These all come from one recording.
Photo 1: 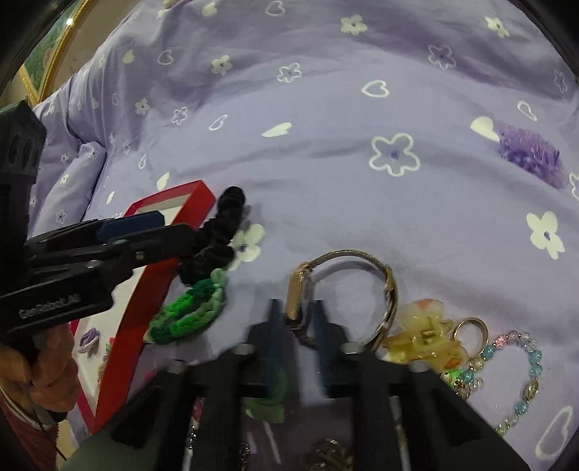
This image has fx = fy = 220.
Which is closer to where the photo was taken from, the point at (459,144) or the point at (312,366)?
The point at (312,366).
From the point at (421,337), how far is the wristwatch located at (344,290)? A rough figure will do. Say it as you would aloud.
Five centimetres.
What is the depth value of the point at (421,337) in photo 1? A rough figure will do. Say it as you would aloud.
Nine centimetres.
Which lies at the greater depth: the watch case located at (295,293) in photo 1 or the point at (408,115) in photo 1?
The point at (408,115) in photo 1.
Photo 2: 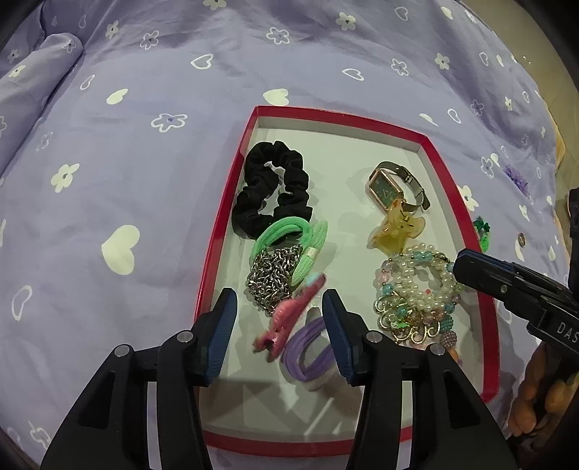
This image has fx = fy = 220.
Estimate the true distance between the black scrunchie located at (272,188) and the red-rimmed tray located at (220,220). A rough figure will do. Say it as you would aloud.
Five centimetres.
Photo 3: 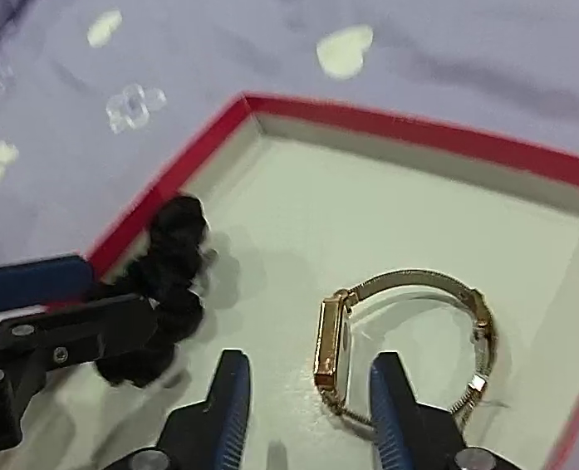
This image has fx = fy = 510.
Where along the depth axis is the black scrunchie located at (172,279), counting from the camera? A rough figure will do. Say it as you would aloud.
Twenty-one centimetres.
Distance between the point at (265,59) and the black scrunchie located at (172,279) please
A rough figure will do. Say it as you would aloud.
Seventeen centimetres.
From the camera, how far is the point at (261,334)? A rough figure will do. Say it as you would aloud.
Twenty centimetres.
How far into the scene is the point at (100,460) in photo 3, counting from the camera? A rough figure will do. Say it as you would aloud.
Nineteen centimetres.
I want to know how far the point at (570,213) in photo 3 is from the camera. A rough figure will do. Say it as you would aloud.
Eighteen centimetres.
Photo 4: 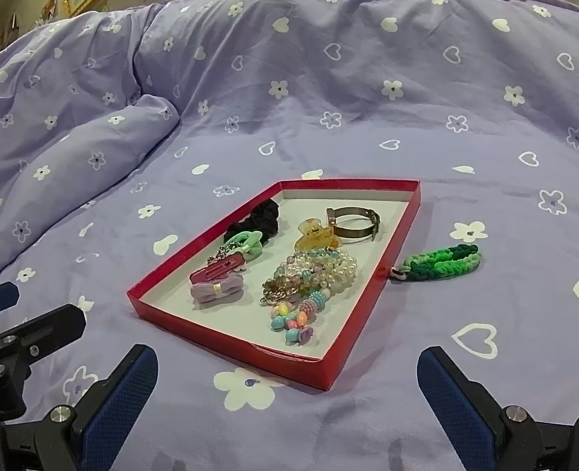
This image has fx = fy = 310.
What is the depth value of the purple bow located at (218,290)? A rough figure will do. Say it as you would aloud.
Twenty-seven centimetres.
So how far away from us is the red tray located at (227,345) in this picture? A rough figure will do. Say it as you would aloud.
Nineteen centimetres.
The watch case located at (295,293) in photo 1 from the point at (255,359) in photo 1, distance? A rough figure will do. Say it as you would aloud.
Five centimetres.
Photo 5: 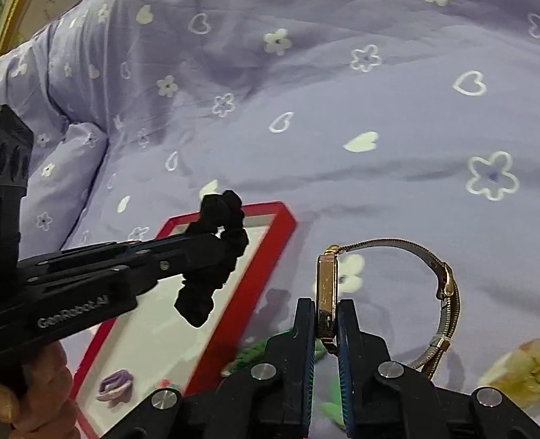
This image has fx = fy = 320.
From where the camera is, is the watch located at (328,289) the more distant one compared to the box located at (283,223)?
No.
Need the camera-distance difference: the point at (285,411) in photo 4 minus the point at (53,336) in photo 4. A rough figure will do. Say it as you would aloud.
Four centimetres.
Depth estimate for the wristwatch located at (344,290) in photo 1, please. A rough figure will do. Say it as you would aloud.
Thirteen centimetres.
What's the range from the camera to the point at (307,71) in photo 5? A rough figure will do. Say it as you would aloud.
Forty-three centimetres.
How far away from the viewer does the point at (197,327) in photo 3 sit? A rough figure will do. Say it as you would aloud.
Twenty-two centimetres.
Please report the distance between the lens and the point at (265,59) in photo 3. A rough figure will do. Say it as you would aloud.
Thirty-one centimetres.
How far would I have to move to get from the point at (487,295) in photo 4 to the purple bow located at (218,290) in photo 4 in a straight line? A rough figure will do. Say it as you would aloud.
Twenty-three centimetres.
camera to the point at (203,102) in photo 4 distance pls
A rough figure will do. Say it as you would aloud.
Seventy-six centimetres.
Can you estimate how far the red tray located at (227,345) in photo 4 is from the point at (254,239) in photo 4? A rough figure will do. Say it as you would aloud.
Fifteen centimetres.
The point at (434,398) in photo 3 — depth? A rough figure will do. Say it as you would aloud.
Sixteen centimetres.
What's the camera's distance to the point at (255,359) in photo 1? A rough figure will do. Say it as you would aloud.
Eight centimetres.
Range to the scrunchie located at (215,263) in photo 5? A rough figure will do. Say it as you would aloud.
Twenty centimetres.
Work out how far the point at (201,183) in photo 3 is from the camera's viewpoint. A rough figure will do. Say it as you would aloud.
Twenty-seven centimetres.
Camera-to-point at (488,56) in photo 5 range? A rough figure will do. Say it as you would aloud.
Twenty-eight centimetres.
